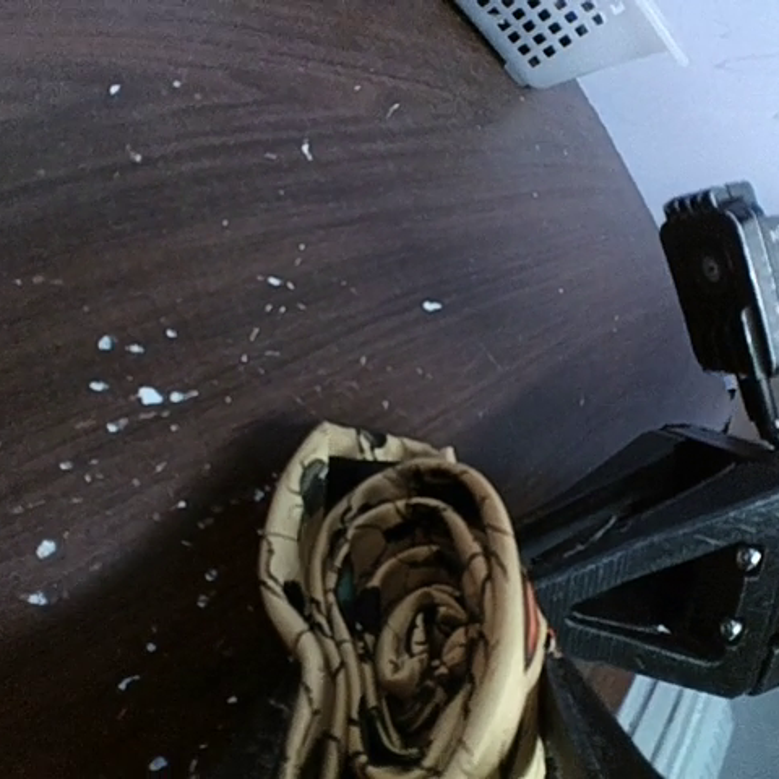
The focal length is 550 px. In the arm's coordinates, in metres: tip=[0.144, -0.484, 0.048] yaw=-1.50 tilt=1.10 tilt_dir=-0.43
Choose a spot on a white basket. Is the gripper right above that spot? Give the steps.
White basket: pixel (552, 41)
Going straight down, the gripper lands at: (434, 684)
Offset right in the image ≈ 0.087 m
Offset up in the image ≈ 0.335 m
Image right, in the arm's axes = (cos(yaw), sin(yaw)) = (cos(-1.50), sin(-1.50)) = (0.071, -0.997)
Image up, in the arm's axes = (-sin(yaw), cos(yaw)) = (0.997, 0.071)
Move = offset right · image right + offset up · image up = 0.087 · (0.071, -0.997) + 0.335 · (0.997, 0.071) = (0.340, -0.063) m
New position = tip + move = (0.144, -0.484) + (0.340, -0.063) = (0.484, -0.547) m
Length of the move = √(0.340² + (-0.063)²) = 0.346 m
Lined up (within 0.02 m)? 0.346 ≥ 0.02, so no
